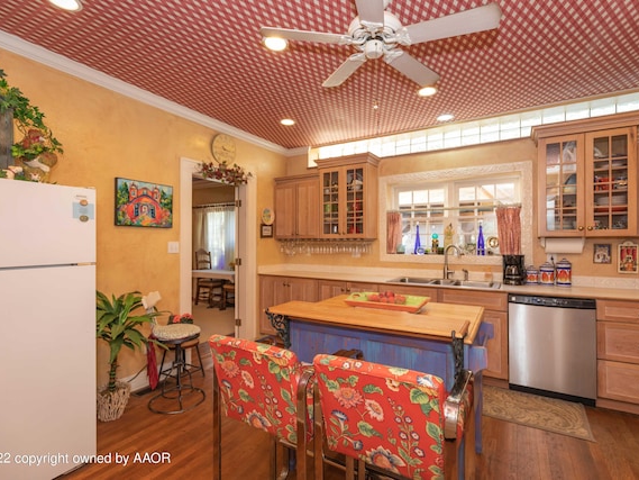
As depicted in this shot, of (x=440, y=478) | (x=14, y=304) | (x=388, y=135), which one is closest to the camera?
(x=440, y=478)

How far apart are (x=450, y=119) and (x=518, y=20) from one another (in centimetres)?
169

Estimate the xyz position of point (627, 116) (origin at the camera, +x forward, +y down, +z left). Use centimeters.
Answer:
(273, -104, -260)

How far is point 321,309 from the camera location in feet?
6.93

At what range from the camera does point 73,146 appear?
2.62 meters

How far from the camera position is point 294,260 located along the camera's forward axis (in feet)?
16.4

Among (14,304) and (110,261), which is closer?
(14,304)

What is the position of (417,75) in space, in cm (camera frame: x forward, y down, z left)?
(209, -104, -62)

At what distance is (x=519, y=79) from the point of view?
2705mm

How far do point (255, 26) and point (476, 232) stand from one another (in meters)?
3.06

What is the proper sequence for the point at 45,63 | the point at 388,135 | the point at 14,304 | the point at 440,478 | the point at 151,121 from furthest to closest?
the point at 388,135
the point at 151,121
the point at 45,63
the point at 14,304
the point at 440,478

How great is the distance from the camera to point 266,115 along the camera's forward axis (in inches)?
141

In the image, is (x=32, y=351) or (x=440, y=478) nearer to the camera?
(x=440, y=478)

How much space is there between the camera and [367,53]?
180 cm

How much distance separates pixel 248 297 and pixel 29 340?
264cm

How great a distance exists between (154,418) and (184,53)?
2733 mm

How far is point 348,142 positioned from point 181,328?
3.15 m

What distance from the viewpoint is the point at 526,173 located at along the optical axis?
11.2ft

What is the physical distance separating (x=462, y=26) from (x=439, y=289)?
2.35 meters

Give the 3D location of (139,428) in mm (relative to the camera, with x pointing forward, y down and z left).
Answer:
(2432, 1363, 1294)

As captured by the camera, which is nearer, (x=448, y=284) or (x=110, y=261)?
(x=110, y=261)

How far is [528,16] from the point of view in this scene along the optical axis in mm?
1962

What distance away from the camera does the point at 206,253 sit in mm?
7347
